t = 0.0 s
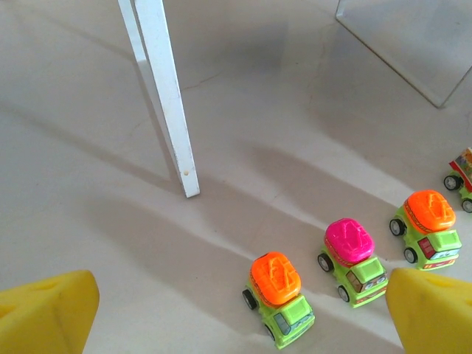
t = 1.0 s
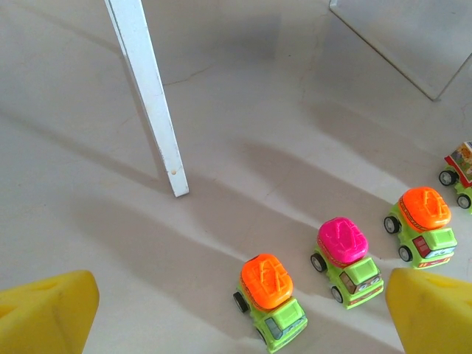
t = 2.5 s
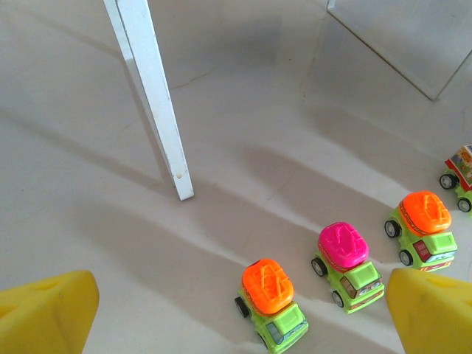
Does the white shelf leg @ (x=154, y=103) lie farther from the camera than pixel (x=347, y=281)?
No
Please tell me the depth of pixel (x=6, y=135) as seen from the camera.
~269 mm
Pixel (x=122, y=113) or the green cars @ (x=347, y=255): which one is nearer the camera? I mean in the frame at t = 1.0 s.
The green cars @ (x=347, y=255)
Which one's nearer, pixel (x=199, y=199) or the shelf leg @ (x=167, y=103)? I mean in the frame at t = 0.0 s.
The shelf leg @ (x=167, y=103)
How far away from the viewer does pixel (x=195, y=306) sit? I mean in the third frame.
~191 mm
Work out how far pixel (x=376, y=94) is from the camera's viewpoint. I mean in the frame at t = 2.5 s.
~311 mm
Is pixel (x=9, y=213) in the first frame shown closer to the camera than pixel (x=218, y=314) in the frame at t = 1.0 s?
No
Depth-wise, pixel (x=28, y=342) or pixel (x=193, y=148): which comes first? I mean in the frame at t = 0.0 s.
Pixel (x=28, y=342)
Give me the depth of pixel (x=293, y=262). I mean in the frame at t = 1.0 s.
~205 mm
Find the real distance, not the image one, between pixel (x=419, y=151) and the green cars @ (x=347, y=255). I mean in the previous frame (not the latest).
~154 mm
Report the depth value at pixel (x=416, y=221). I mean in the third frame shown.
~193 mm
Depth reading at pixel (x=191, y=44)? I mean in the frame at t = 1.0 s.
~347 mm
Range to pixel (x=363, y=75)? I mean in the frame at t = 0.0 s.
~339 mm
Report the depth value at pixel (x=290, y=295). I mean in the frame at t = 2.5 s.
~165 mm
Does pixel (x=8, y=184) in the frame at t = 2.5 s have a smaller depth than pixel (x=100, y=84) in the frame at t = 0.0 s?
Yes
